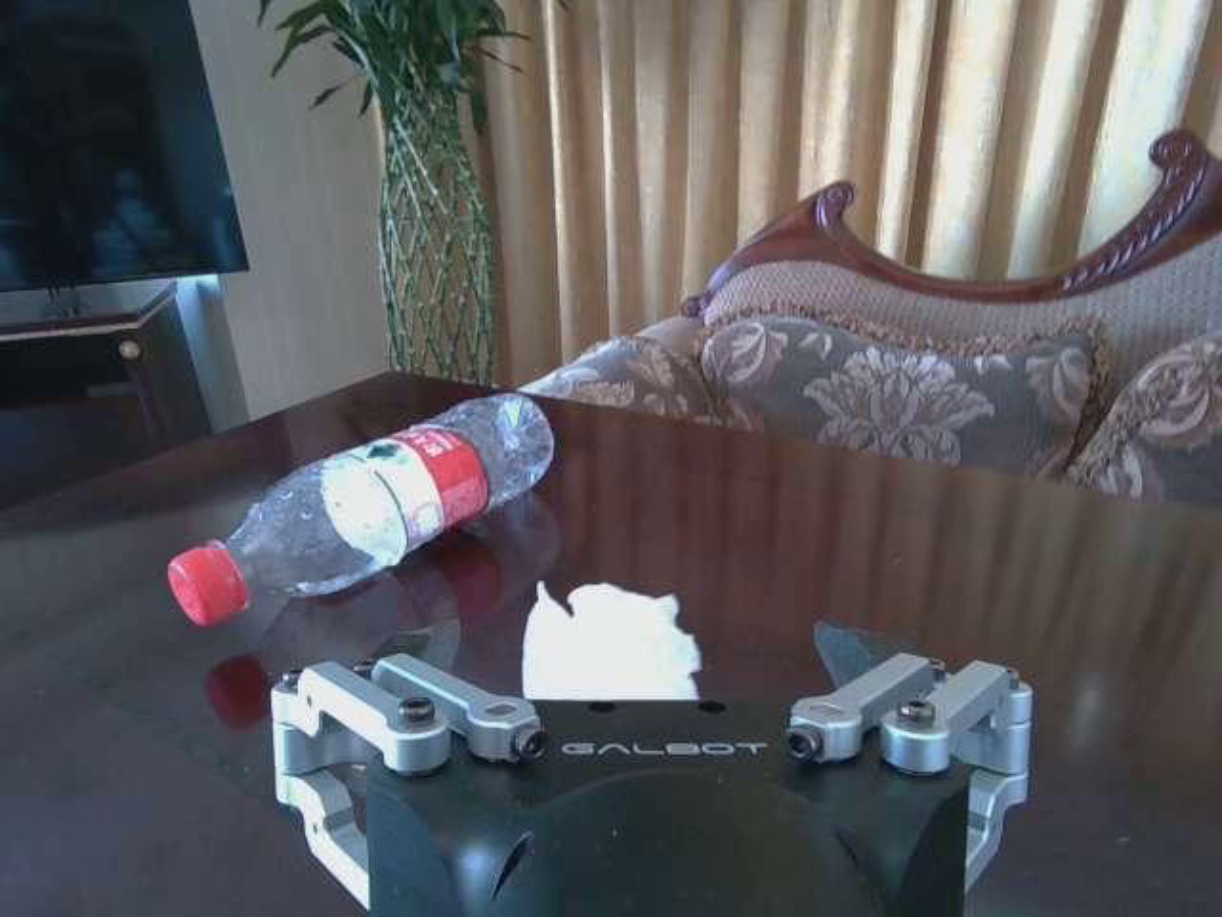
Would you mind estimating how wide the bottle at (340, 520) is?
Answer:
5.8 centimetres
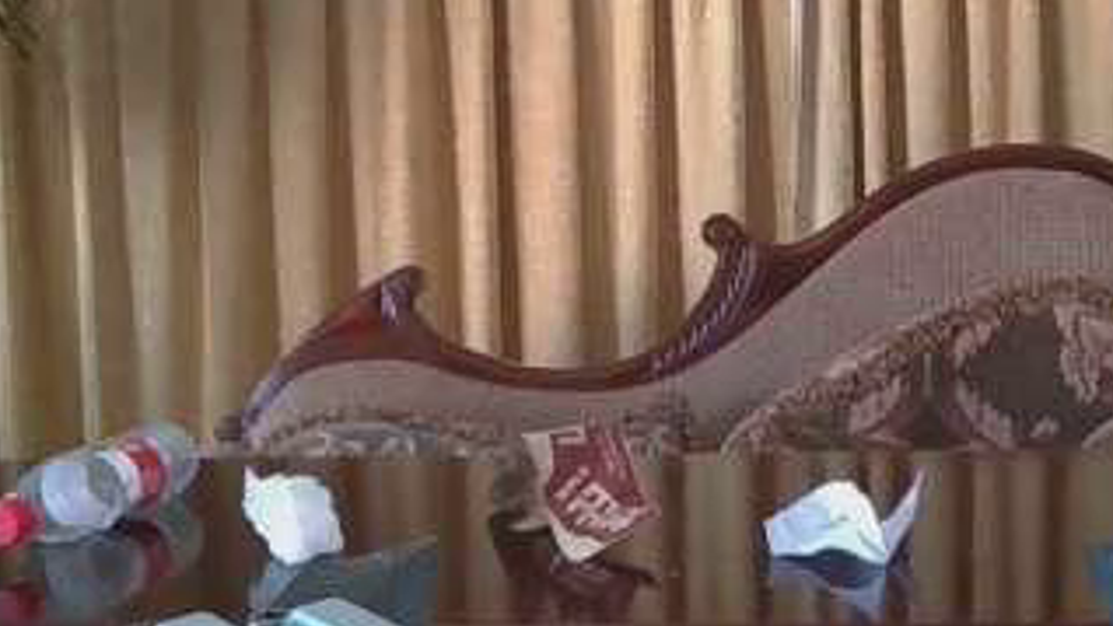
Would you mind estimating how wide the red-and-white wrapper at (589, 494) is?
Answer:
7.3 centimetres
